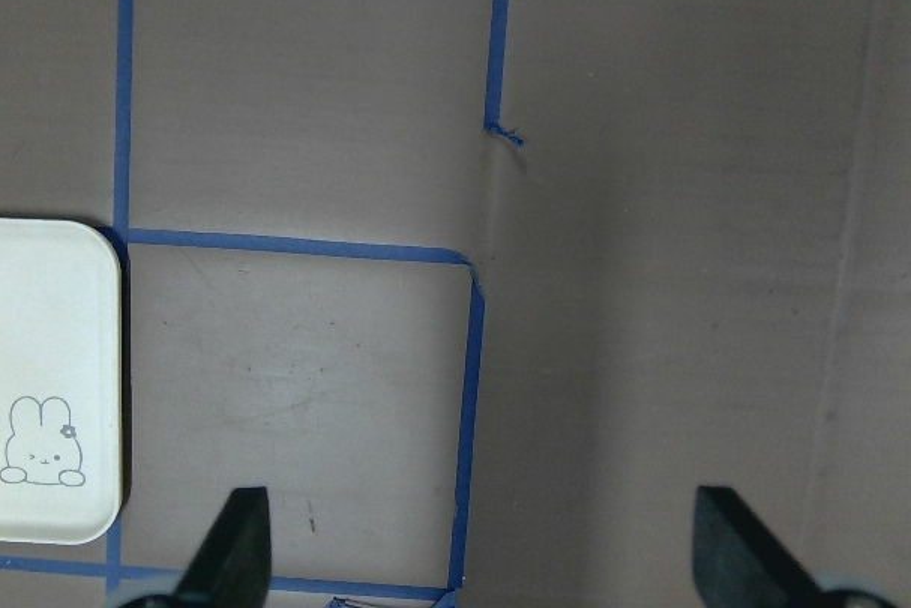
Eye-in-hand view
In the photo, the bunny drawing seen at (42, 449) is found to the left of the gripper.
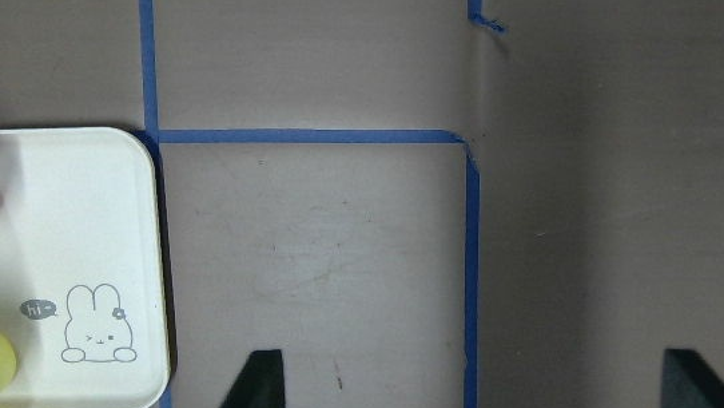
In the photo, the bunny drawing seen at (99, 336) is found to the left of the gripper.
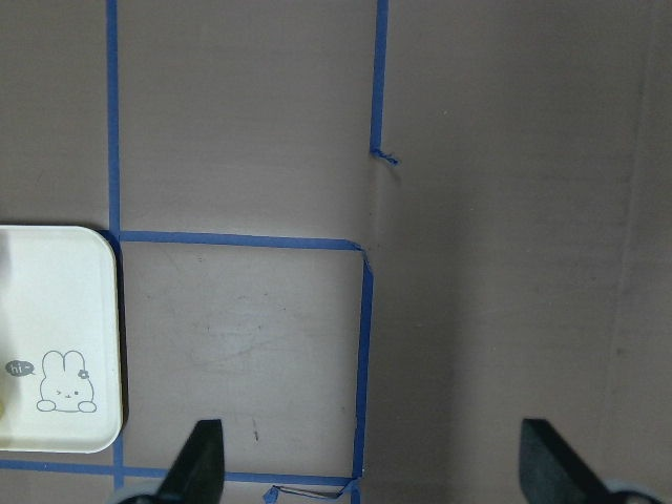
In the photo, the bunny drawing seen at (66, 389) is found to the left of the gripper.
